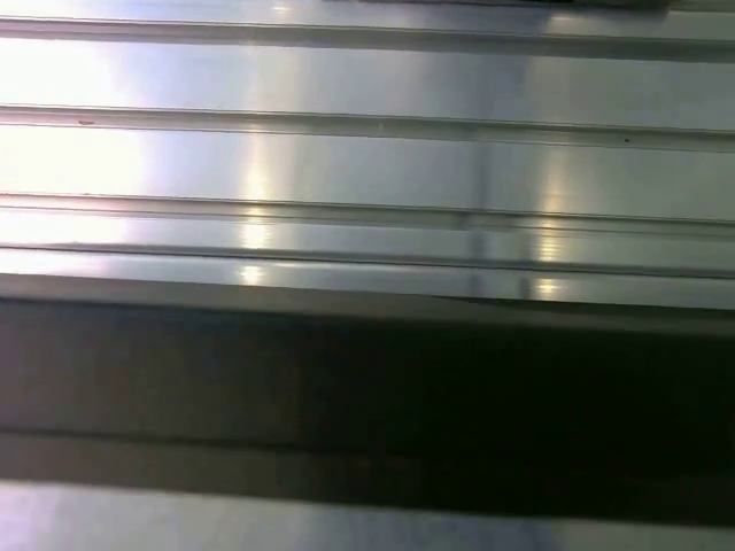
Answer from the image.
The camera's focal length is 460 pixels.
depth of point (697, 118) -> About 21.0 centimeters
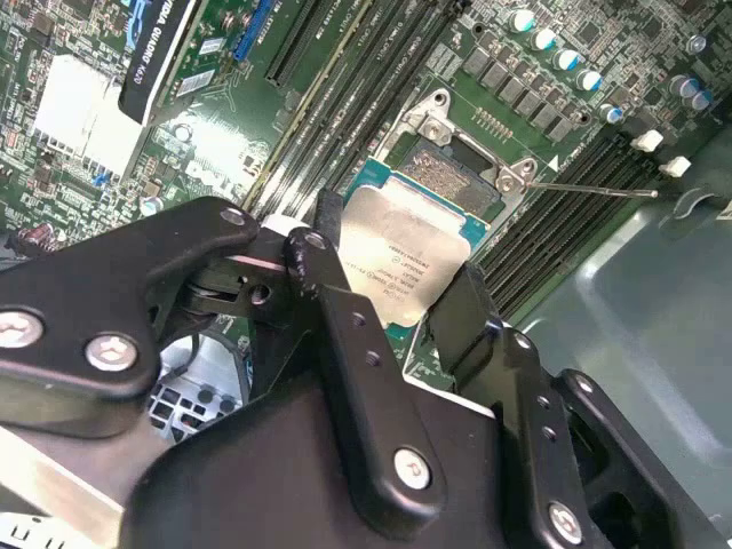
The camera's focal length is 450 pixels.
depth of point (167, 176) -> About 23.2 centimeters
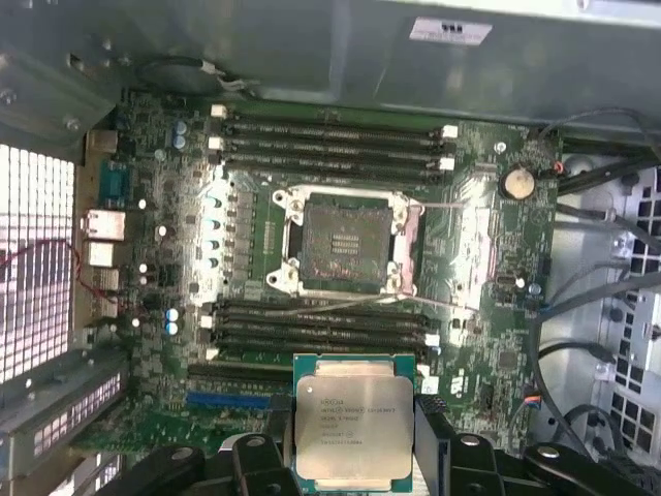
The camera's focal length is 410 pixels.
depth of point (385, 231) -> About 27.9 centimeters
